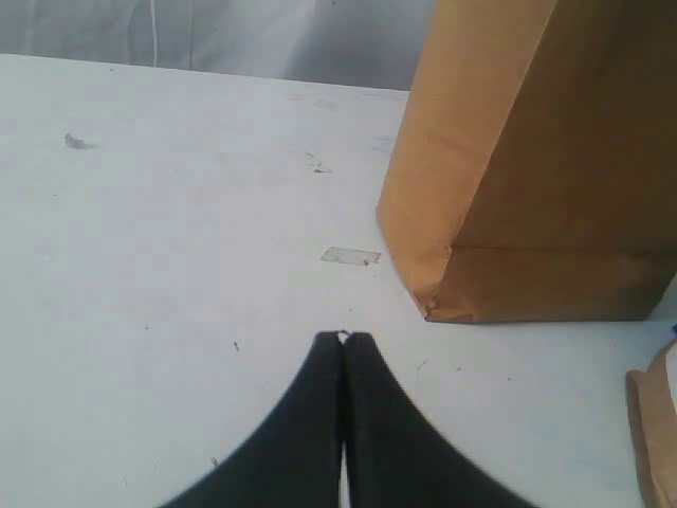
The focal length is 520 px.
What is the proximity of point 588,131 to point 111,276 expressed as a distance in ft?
1.02

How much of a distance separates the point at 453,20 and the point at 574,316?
0.812 ft

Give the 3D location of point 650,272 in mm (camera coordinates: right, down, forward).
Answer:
(242, 32, 408)

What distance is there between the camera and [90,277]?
0.34 meters

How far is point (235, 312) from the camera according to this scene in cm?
34.7

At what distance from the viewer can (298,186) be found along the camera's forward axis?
50.2 cm

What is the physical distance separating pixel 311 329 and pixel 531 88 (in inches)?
7.86

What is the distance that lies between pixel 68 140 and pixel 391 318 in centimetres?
33.8

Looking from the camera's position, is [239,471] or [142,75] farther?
[142,75]

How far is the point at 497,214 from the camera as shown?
1.094ft

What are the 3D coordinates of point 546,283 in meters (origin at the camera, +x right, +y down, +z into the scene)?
(0.153, 0.038, 0.384)

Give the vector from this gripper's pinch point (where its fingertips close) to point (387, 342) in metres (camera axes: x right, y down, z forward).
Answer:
(0.033, 0.044, 0.236)

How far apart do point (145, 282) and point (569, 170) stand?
0.28 m

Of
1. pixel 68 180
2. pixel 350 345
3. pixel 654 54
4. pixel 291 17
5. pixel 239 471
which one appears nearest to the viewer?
pixel 239 471

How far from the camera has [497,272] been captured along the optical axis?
1.200ft

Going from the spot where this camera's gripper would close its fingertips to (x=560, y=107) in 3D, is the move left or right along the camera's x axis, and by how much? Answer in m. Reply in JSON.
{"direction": "right", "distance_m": 0.122}

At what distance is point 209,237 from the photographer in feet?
1.34

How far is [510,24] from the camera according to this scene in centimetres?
28.6

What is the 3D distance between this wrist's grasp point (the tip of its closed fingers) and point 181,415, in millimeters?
189

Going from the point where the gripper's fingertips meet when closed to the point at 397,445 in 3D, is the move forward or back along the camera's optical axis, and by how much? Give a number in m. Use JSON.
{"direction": "back", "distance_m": 0.046}

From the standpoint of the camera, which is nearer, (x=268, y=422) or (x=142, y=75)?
(x=268, y=422)

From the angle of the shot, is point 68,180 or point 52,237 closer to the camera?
point 52,237

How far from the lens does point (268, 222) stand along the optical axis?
442 mm

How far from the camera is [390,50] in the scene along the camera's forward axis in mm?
821

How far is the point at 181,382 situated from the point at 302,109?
43.9cm

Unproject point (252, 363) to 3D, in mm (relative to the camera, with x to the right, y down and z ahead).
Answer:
(-51, 80, 315)

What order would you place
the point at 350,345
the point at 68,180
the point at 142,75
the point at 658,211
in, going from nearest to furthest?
the point at 350,345, the point at 658,211, the point at 68,180, the point at 142,75
